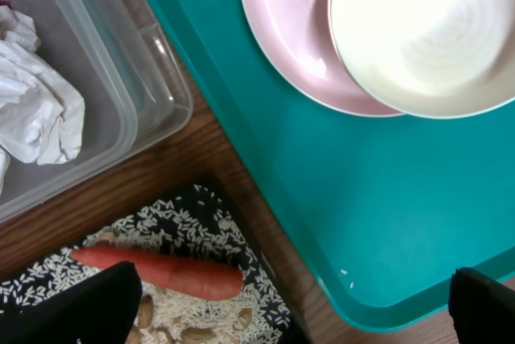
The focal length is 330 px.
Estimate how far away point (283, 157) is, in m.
0.25
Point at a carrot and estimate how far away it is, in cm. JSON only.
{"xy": [207, 280], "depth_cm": 24.6}
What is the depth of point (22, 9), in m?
0.22
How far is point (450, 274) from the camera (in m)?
0.28
